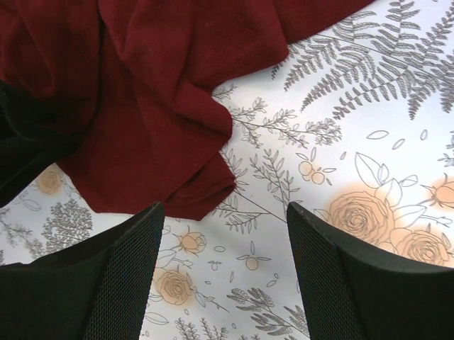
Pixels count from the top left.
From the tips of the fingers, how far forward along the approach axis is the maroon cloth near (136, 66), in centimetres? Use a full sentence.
Projected onto the approach axis, the distance from the fingertips to the maroon cloth near (136, 66) comes to 6.4 centimetres.
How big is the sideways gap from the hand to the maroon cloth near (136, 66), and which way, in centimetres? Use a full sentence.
For the fingers to line up with the maroon cloth near (136, 66), the hand should shift 5.0 centimetres to the left.
